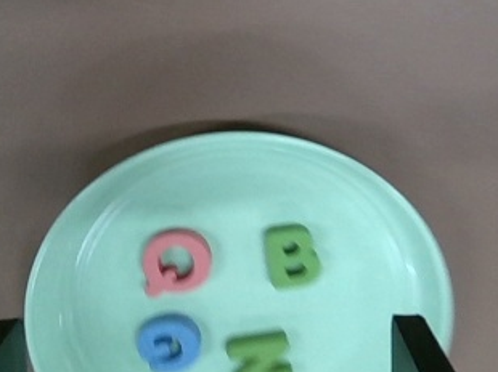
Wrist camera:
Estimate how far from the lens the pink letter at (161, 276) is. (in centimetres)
29.6 centimetres.
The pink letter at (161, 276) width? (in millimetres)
33 millimetres.
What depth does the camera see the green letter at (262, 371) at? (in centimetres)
31.2 centimetres.
